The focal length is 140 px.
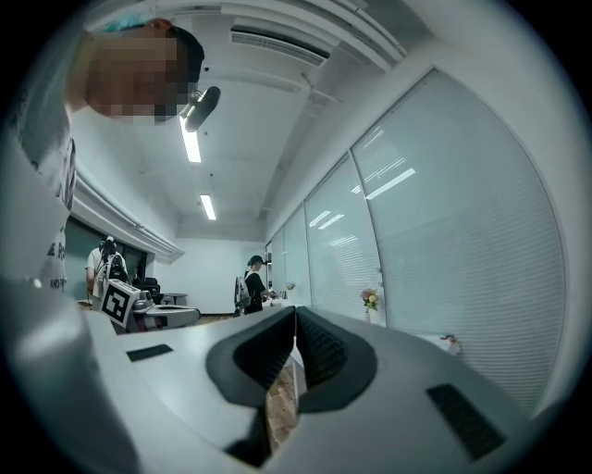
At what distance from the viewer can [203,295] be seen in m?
3.922

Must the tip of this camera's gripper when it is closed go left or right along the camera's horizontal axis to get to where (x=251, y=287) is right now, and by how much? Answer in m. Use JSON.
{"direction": "left", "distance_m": 0.700}

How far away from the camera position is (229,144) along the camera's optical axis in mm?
2227

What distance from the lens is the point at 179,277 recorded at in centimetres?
375.2

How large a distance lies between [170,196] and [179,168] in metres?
1.406

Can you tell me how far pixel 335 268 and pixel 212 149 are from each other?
9.994 feet

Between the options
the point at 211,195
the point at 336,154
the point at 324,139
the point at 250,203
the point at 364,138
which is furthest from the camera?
the point at 250,203

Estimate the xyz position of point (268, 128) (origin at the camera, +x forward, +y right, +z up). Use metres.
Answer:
(2.015, -0.496, 1.889)

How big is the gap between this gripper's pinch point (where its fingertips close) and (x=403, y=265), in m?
0.995

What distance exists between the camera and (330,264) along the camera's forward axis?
1538 millimetres

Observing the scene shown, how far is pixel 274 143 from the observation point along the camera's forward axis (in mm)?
2346

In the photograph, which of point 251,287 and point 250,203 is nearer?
point 251,287

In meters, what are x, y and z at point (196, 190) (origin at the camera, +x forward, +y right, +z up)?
(3.294, -2.827, 1.331)

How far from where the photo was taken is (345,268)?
131.0 centimetres

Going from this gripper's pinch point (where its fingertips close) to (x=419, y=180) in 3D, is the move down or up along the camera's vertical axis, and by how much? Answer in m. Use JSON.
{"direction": "up", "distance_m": 0.421}

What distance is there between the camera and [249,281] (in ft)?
6.670

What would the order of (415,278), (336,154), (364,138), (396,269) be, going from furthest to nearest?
(336,154)
(364,138)
(396,269)
(415,278)

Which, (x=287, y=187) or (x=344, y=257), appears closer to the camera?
(x=344, y=257)

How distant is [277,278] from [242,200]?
2622 mm

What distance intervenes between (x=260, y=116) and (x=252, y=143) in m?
0.577

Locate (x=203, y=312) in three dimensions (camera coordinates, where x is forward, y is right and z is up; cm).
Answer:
(372.6, -309.1, -244.7)

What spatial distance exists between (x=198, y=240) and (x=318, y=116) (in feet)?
16.838

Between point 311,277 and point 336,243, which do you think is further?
point 311,277

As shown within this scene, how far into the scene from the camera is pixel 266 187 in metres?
3.660

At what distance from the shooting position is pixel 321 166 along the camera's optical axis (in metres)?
1.823

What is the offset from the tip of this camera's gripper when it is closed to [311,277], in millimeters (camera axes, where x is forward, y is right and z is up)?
(1820, 202, -508)

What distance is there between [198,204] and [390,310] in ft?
17.238
